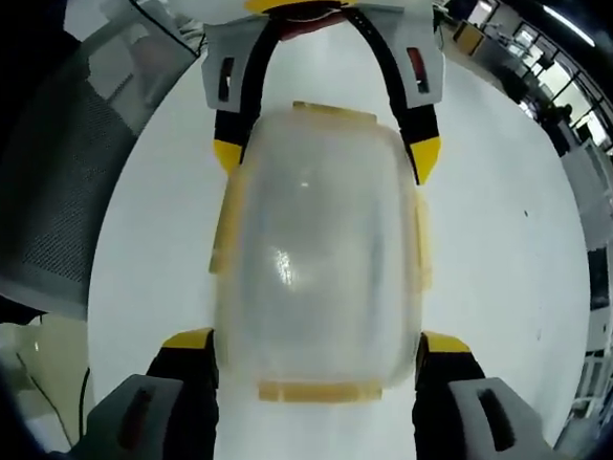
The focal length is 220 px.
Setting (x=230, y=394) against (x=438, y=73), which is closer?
(x=438, y=73)

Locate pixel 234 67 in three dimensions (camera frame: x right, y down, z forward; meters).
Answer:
(-0.035, -0.079, 0.083)

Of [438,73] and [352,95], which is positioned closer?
[438,73]

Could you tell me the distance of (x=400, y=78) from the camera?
8.1 centimetres

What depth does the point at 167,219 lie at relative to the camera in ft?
0.585

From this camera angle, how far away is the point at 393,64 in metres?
0.078

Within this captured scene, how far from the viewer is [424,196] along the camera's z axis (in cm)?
21.1

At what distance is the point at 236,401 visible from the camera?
13.5 cm

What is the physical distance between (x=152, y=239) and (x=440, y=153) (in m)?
0.339

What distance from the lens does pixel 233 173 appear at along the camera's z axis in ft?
0.463

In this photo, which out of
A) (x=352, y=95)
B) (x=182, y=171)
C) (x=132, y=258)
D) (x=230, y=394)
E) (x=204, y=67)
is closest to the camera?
(x=204, y=67)

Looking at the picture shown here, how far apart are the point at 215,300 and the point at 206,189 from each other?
0.330ft

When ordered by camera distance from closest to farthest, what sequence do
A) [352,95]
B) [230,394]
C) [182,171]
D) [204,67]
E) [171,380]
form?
[171,380], [204,67], [230,394], [182,171], [352,95]

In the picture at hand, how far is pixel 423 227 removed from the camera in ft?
0.652

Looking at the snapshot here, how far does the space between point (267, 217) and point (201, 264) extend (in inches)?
2.72

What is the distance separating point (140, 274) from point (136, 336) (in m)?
0.060

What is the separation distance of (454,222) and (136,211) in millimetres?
336

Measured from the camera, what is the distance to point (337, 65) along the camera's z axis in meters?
0.278

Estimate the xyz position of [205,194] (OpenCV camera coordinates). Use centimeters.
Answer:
(-9.3, -3.3, 18.9)

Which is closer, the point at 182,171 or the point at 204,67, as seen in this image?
the point at 204,67

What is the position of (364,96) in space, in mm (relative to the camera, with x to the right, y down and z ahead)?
(76, -179, 253)

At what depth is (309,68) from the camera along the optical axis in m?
0.268

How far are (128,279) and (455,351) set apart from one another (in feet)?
0.818
